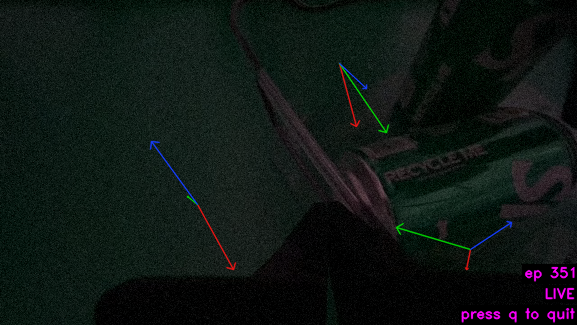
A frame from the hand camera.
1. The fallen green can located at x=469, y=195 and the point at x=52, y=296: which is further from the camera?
The point at x=52, y=296, by depth.
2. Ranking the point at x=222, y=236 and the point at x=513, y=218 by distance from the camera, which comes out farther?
The point at x=222, y=236 is further away.
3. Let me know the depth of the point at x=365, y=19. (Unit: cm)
The depth is 28.6 centimetres.
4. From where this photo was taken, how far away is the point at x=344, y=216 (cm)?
Around 9.0 centimetres.
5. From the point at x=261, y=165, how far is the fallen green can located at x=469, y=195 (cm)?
Roughly 12.7 centimetres.
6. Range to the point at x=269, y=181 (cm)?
20.0 centimetres from the camera.
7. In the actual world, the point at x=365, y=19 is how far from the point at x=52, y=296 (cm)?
It comes to 32.4 centimetres.
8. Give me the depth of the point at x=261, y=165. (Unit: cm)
20.6 centimetres, roughly.
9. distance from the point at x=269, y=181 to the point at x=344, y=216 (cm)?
Around 11.4 centimetres, point to point.
